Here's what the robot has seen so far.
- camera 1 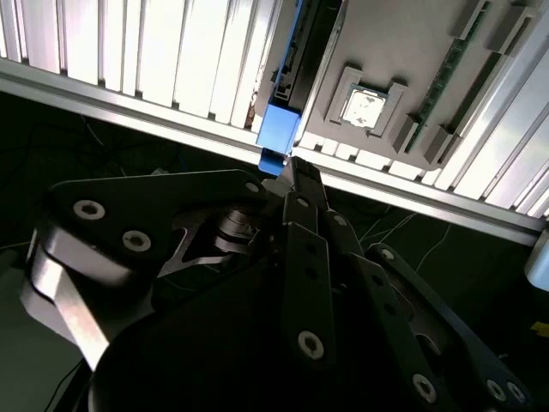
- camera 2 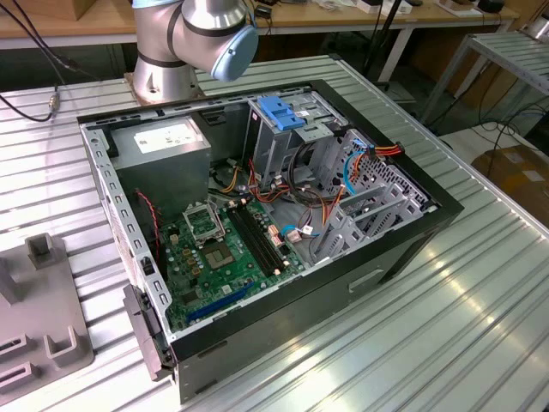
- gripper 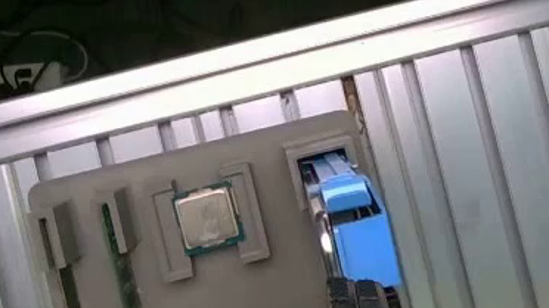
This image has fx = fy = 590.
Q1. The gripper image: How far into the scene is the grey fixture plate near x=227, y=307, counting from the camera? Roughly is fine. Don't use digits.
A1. three hundred fifty-eight millimetres

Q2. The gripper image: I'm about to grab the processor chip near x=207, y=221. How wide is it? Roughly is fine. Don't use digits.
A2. thirty-three millimetres

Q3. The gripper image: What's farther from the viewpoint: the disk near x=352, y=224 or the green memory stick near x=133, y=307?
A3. the green memory stick

